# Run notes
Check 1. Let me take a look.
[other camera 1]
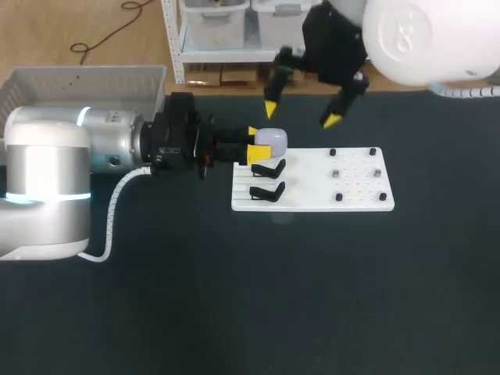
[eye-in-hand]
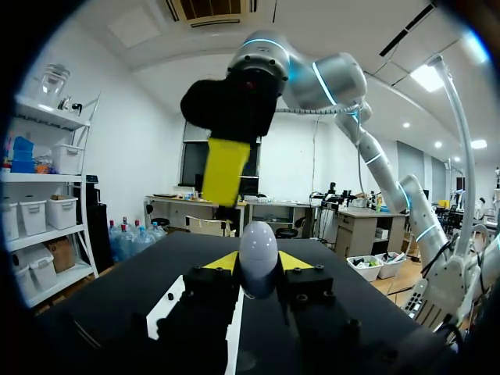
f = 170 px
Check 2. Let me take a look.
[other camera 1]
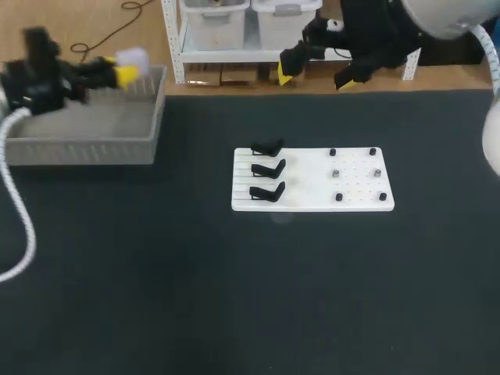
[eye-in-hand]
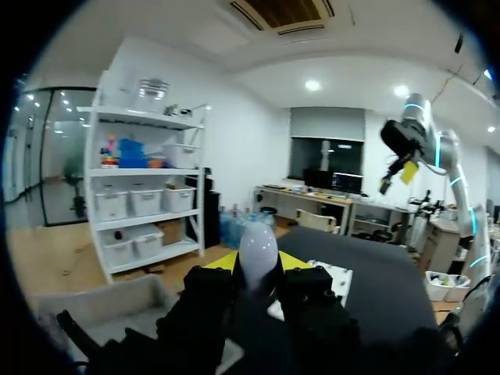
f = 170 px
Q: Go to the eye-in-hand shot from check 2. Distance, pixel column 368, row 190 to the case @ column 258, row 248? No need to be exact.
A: Around 3.1m
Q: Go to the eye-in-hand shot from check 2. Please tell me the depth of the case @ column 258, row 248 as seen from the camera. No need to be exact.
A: Around 0.1m
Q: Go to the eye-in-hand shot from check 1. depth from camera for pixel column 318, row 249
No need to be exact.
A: Around 0.6m
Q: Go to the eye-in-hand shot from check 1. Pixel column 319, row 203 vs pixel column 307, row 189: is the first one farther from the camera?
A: No
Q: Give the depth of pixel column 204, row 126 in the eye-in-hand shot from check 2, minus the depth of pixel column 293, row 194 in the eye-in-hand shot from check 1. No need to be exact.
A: -1.5m
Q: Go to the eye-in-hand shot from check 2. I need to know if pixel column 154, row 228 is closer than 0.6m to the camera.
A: No
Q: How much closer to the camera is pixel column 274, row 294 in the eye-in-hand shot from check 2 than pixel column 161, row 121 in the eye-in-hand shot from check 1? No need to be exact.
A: 2.1m
